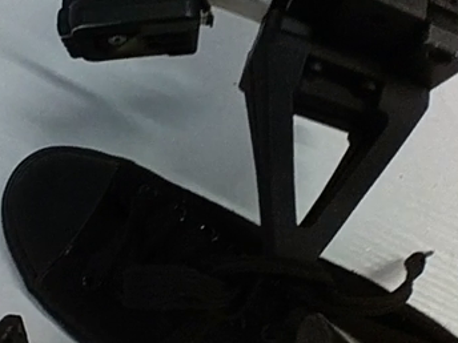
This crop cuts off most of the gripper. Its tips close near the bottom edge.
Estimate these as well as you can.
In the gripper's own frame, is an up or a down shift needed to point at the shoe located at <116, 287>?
down
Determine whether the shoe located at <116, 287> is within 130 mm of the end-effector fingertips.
yes
